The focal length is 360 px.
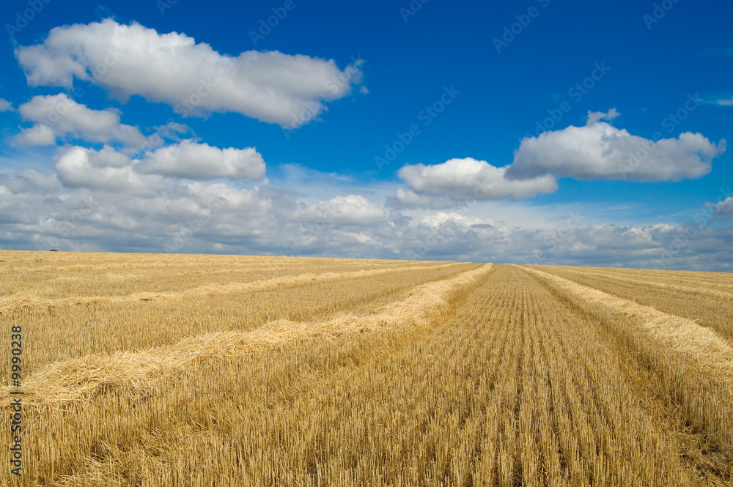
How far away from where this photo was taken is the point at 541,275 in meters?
42.8

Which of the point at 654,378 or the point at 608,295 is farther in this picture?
the point at 608,295

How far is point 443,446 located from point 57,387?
5.30 m

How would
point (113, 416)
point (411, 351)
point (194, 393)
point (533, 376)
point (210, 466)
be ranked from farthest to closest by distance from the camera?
point (411, 351) → point (533, 376) → point (194, 393) → point (113, 416) → point (210, 466)

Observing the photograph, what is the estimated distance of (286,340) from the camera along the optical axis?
8.38m

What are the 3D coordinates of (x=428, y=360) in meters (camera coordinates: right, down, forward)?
(1.21, 2.30, 7.12)

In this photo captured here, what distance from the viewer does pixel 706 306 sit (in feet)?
54.0

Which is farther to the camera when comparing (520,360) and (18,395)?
(520,360)

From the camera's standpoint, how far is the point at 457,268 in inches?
2096

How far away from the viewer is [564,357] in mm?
7723

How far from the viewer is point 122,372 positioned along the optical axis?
227 inches

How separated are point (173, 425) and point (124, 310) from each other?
8715 millimetres

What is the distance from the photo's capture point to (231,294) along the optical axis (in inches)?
678

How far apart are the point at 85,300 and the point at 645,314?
19.7 m

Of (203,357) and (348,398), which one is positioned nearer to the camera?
(348,398)

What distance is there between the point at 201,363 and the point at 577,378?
6784mm

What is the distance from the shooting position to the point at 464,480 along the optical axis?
335cm

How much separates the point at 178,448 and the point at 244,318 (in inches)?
292

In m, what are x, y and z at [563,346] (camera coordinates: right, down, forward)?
(4.73, 2.48, 8.74)

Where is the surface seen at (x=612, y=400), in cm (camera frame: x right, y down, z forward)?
(362, 232, 535)

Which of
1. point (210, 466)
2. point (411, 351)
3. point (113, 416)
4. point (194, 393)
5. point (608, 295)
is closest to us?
point (210, 466)

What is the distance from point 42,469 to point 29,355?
4253mm

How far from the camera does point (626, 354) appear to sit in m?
8.08
